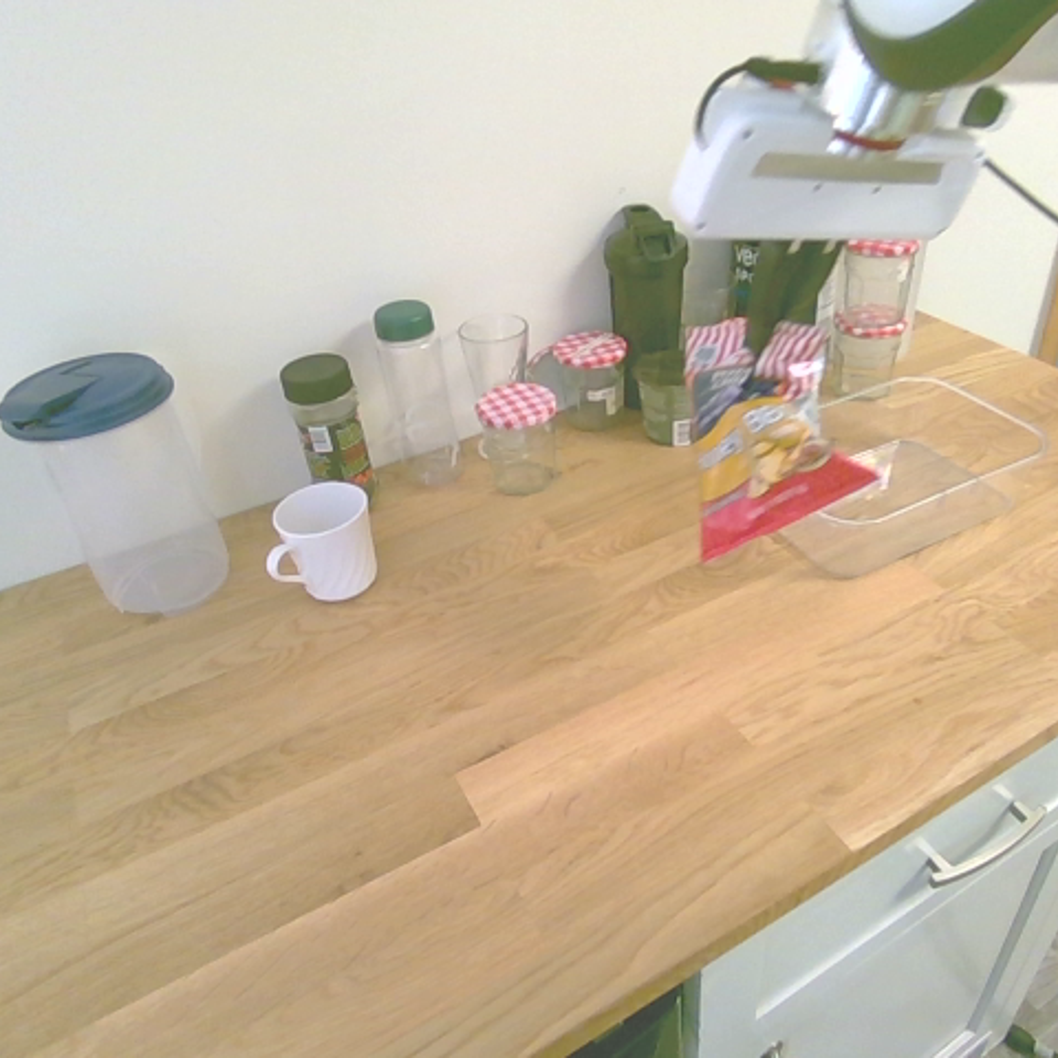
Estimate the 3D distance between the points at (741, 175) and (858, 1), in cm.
14.4
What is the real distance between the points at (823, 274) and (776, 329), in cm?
4.7
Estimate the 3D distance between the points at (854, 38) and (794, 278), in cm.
21.2
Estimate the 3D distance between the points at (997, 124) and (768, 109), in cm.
14.9
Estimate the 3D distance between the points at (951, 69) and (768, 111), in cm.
14.2
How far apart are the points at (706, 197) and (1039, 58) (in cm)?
18.2
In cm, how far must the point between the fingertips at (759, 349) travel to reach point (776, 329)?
2.7
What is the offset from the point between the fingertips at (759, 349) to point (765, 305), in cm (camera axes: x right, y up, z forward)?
-0.4, 2.1, -4.1
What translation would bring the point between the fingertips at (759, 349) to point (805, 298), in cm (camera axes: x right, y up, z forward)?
2.4, 2.7, -3.7
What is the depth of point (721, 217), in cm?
50.9
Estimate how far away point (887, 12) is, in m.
0.342
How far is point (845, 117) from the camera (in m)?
0.476
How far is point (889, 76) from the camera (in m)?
0.367
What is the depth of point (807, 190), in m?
0.517
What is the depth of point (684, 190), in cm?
50.8
